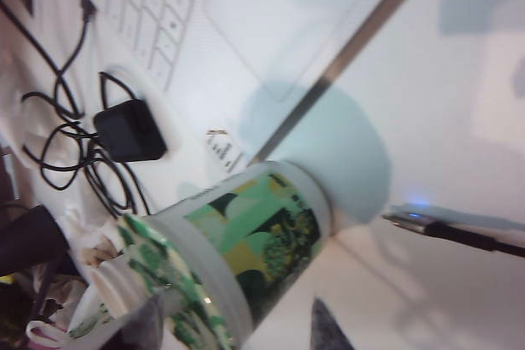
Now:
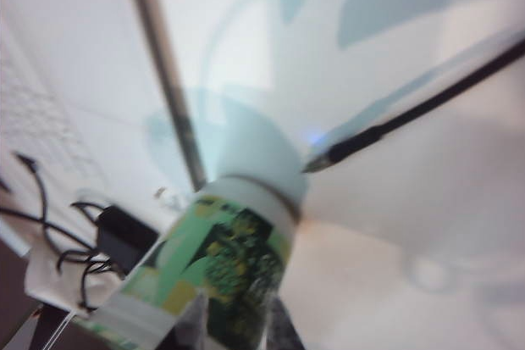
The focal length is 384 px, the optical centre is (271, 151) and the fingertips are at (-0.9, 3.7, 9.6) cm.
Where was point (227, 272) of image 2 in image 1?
[278, 256]
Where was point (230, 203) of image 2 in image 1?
[300, 197]
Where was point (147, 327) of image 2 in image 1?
[205, 267]
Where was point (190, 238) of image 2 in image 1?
[259, 207]
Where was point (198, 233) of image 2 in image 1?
[268, 207]
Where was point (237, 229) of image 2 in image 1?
[298, 223]
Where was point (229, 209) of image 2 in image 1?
[298, 202]
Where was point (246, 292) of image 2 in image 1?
[282, 281]
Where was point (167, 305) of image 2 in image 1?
[227, 257]
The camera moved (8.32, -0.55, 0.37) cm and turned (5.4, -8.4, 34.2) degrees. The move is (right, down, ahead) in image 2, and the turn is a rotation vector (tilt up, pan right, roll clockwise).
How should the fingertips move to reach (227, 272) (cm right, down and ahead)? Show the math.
Match in image 1: (278, 256)
Lens distortion: small
Without the rotation = (278, 256) rotated by (-5.4, 8.4, -34.2) degrees = (405, 257)
Parallax in x = 405 - 227 = 178 px
Pixels from centre = 405 - 271 = 134 px
Depth = (focal length × move right - pixels from centre × move ahead) / parallax = (384 × 8.32 - 134 × 0.37) / 178 = (3194.88 - 49.58) / 178 = 3145.3 / 178 = 17.7 cm
Right of the camera = (x - centre x) × depth / focal length = (227 - 271) × 17.7 / 384 = -2.0 cm
Down from the camera = (y - centre y) × depth / focal length = (272 - 151) × 17.7 / 384 = 5.6 cm
Offset = (right, down, depth) - fingertips = (-2.0, 5.6, 17.7) - (-0.9, 3.7, 9.6) = (-1.1, 1.9, 8.1) cm
If I closed now, would that point be between the fingertips? no
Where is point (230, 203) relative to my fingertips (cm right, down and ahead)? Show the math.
Match in image 1: (300, 197)
Lens distortion: small
Without the rotation = (300, 197) rotated by (-5.4, 8.4, -34.2) degrees = (388, 192)
Parallax in x = 388 - 230 = 158 px
Pixels from centre = 388 - 271 = 117 px
Depth = (focal length × move right - pixels from centre × move ahead) / parallax = (384 × 8.32 - 117 × 0.37) / 158 = (3194.88 - 43.29) / 158 = 3151.59 / 158 = 19.9 cm
Right of the camera = (x - centre x) × depth / focal length = (230 - 271) × 19.9 / 384 = -2.1 cm
Down from the camera = (y - centre y) × depth / focal length = (203 - 151) × 19.9 / 384 = 2.7 cm
Offset = (right, down, depth) - fingertips = (-2.1, 2.7, 19.9) - (-0.9, 3.7, 9.6) = (-1.2, -1.0, 10.3) cm
If I closed now, would that point be between the fingertips? no
